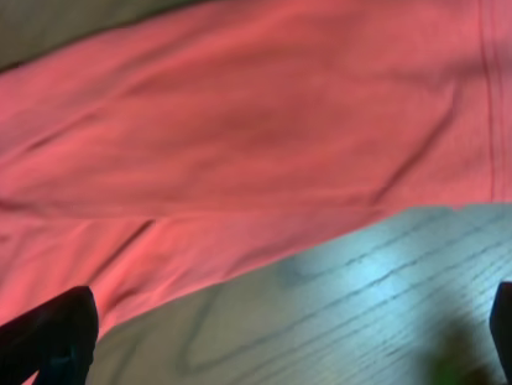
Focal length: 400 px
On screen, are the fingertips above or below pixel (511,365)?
above

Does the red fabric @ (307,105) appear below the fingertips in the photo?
no

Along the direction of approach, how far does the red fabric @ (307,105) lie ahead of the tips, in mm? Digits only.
187

